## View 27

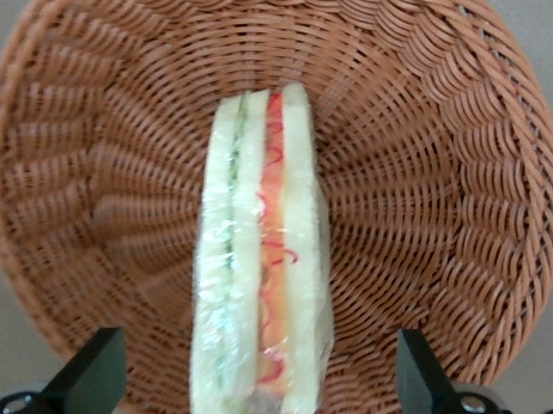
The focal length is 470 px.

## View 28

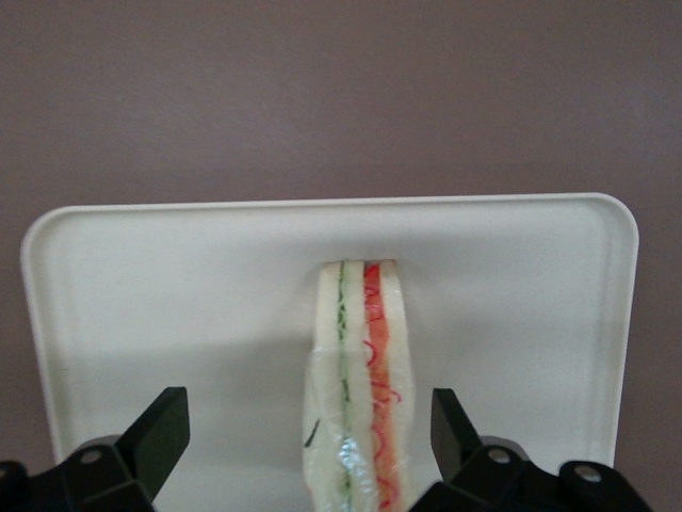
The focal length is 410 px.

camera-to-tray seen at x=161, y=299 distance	10.3 inches
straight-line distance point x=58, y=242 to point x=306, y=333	6.4 inches
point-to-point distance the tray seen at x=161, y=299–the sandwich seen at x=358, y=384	5.4 inches
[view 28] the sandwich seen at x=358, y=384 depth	8.6 inches
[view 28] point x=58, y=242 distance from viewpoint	9.8 inches
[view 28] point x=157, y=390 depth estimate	10.8 inches
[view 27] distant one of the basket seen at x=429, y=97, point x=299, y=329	the basket seen at x=429, y=97
